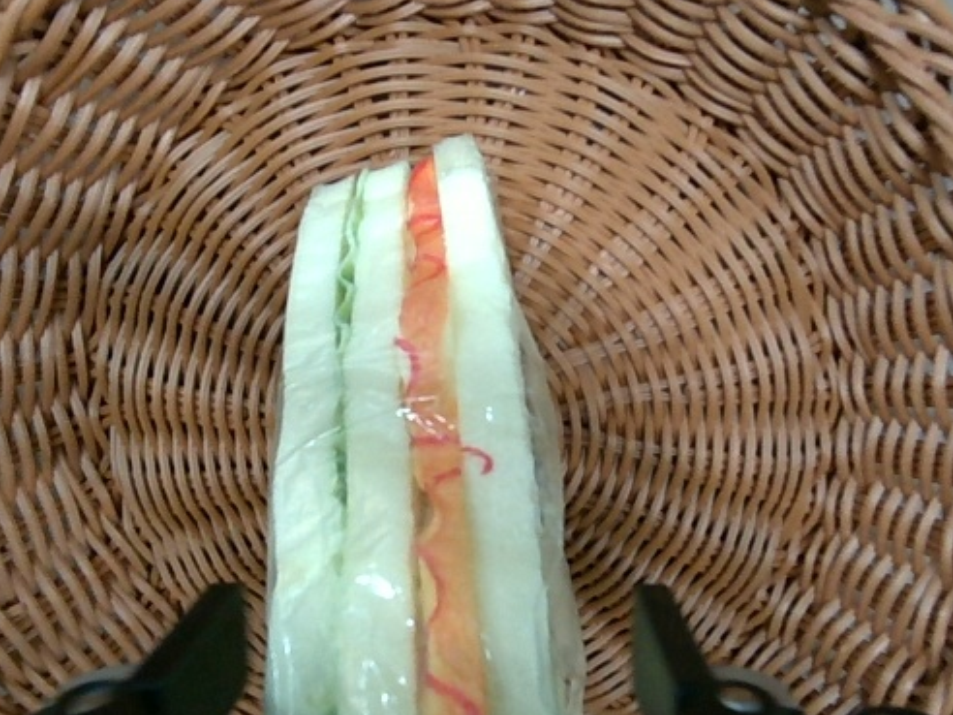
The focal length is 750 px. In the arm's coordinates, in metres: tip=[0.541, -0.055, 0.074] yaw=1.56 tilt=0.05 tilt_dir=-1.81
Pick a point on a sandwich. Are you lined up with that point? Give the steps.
Sandwich: pixel (423, 706)
Where the gripper would land: (445, 605)
Offset right in the image ≈ 0.002 m
Offset up in the image ≈ 0.006 m, ignoring height (the point only appears below the landing spot because of the viewpoint)
Image right, in the arm's axes = (cos(yaw), sin(yaw)) = (cos(1.56), sin(1.56)) = (0.011, 1.000)
Image up, in the arm's axes = (-sin(yaw), cos(yaw)) = (-1.000, 0.011)
Move = offset right × image right + offset up × image up = 0.002 × (0.011, 1.000) + 0.006 × (-1.000, 0.011) = (-0.006, 0.002) m
New position = tip + move = (0.541, -0.055) + (-0.006, 0.002) = (0.535, -0.053) m
Length of the move = √((-0.006)² + 0.002²) = 0.006 m
Lined up (within 0.02 m)? 0.006 < 0.02, so yes
